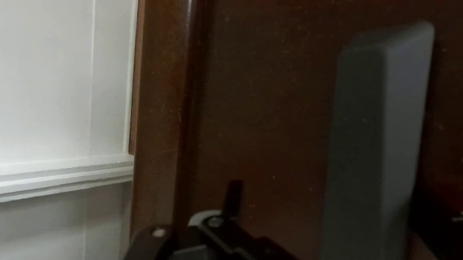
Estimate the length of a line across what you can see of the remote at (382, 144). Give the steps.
Real span: about 4.2 cm
Endpoints: (329, 138), (419, 149)
Span in the image = sqrt((419 - 329)^2 + (149 - 138)^2) = 91 px
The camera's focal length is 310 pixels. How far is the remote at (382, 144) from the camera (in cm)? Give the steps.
Distance = focal length * real span / span in the image = 310 * 4.2 / 91 = 14.3 cm
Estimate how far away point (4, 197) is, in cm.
104.4
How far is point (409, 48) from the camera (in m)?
0.138
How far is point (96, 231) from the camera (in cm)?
145.0
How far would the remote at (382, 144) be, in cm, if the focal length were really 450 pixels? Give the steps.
Distance = focal length * real span / span in the image = 450 * 4.2 / 91 = 20.8 cm
